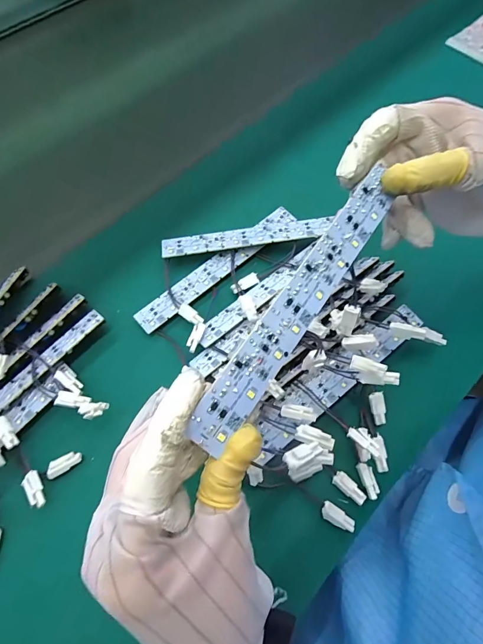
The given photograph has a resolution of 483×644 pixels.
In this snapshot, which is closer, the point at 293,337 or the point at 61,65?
the point at 293,337

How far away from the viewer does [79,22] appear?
582mm

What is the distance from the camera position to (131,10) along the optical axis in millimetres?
590

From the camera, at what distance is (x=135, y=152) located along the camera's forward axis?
457mm

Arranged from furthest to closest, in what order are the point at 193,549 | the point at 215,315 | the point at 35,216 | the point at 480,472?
the point at 35,216
the point at 215,315
the point at 480,472
the point at 193,549

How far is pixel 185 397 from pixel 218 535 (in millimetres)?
59

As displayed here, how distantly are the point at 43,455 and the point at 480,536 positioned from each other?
0.307 m

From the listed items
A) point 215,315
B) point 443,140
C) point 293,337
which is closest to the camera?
point 293,337

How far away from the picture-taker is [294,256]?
360mm

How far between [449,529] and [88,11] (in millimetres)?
816

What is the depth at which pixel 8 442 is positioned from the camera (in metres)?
0.270

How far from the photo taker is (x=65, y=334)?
1.064 ft

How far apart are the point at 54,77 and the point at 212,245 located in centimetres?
50.2

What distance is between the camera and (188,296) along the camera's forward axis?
34.3cm

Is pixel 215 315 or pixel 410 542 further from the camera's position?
pixel 215 315

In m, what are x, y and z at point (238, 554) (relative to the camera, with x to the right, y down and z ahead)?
(-0.001, 0.100, 0.154)

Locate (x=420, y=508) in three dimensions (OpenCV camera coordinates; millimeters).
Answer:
(130, 135, 260)

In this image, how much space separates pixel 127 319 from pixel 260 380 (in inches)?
8.30

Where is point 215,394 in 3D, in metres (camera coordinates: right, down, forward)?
(-0.012, 0.033, 0.163)

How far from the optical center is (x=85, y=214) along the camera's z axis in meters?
0.508

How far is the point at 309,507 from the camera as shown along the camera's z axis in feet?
0.922

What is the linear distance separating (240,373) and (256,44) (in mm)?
625

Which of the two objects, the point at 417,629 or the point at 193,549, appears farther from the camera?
the point at 417,629
